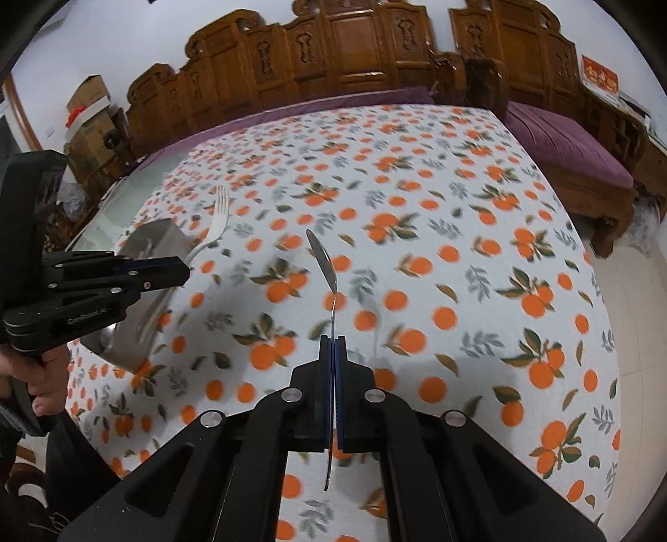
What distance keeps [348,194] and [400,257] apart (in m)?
0.123

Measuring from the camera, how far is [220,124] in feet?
3.934

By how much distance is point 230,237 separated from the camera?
32.2 centimetres

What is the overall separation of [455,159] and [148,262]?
0.403 metres

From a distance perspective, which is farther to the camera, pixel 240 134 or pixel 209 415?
pixel 240 134

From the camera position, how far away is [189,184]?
0.477 m

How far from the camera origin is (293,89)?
39.50 inches

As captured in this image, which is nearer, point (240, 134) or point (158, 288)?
point (158, 288)

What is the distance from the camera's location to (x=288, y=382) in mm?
196

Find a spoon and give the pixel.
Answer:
(323,261)

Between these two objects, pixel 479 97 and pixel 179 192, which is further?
pixel 479 97

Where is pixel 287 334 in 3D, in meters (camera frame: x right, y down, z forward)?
(-0.039, 0.047, 0.222)

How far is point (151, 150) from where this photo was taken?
4.535 feet

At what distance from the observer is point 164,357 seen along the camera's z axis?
0.234 meters

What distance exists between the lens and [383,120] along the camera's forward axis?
0.447m

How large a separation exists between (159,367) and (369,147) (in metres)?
0.437

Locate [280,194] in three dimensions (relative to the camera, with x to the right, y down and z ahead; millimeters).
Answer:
(-74, -125, 351)

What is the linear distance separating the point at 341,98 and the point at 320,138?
0.724m
